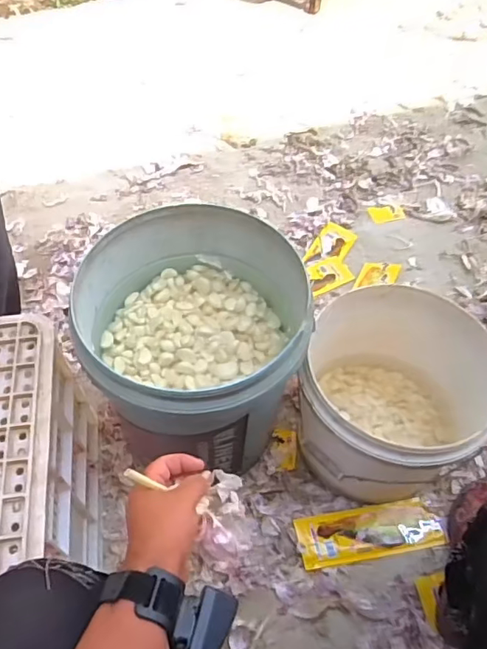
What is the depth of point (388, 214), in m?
1.25
